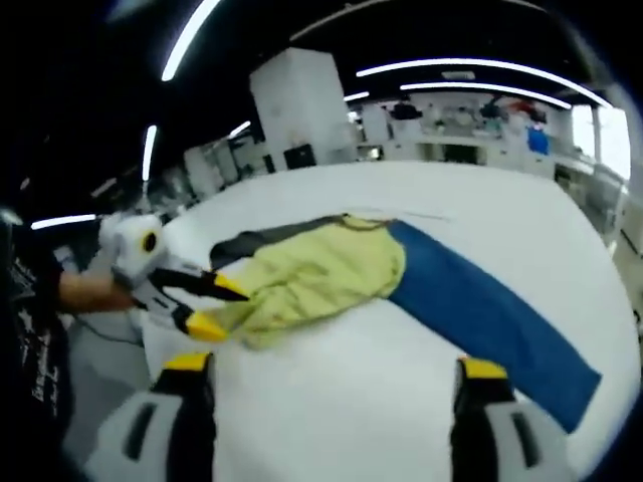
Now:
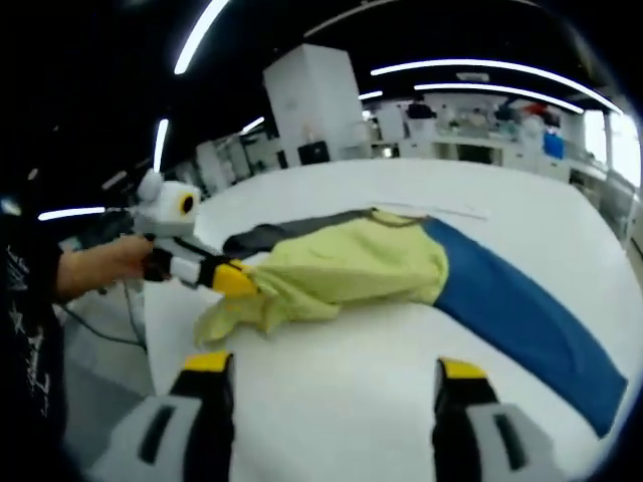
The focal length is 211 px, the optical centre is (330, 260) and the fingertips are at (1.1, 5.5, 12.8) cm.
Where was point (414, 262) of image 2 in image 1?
[377, 264]
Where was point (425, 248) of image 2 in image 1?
[388, 250]
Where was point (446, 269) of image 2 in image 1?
[404, 270]
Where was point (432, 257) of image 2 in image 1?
[393, 259]
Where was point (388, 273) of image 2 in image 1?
[354, 276]
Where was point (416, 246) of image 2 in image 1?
[380, 249]
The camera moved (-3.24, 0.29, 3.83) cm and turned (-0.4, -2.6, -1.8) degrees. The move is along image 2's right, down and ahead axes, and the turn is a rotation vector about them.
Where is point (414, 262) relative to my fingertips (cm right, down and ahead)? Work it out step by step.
In image 1: (377, 264)
Lens distortion: too large to triangulate
Estimated depth ≈ 25.5 cm
Right of the camera ≈ 10.7 cm
Down from the camera ≈ 0.3 cm
From the fingertips = (right, down, depth) - fingertips = (10.7, 0.3, 25.5) - (1.1, 5.5, 12.8) = (9.6, -5.2, 12.7) cm
Would the fingertips close on that exact spot? no
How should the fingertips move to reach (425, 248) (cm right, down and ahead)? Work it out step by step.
In image 1: (388, 250)
Lens distortion: too large to triangulate
Estimated depth ≈ 28.3 cm
Right of the camera ≈ 13.7 cm
Down from the camera ≈ -1.7 cm
From the fingertips = (right, down, depth) - fingertips = (13.7, -1.7, 28.3) - (1.1, 5.5, 12.8) = (12.6, -7.2, 15.5) cm
Would the fingertips close on that exact spot? no
